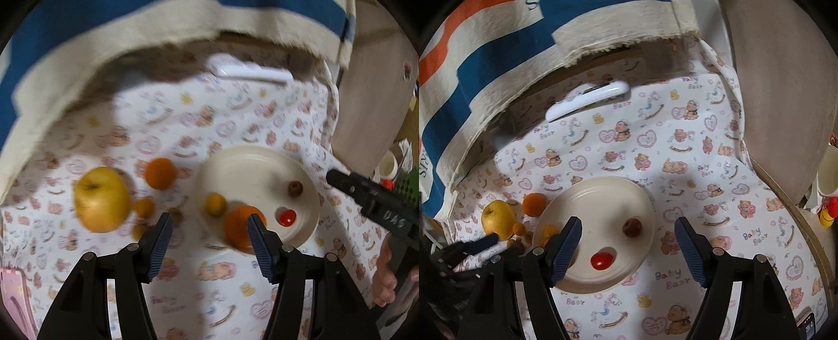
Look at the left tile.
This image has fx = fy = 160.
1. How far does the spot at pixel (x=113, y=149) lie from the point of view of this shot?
21.3 cm
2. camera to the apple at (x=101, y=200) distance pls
15.7 cm
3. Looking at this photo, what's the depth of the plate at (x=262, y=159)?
28.1 cm
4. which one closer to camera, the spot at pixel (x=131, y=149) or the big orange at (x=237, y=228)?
the big orange at (x=237, y=228)
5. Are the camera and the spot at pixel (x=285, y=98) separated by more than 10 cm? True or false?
true
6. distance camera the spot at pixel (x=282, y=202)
23.3 cm
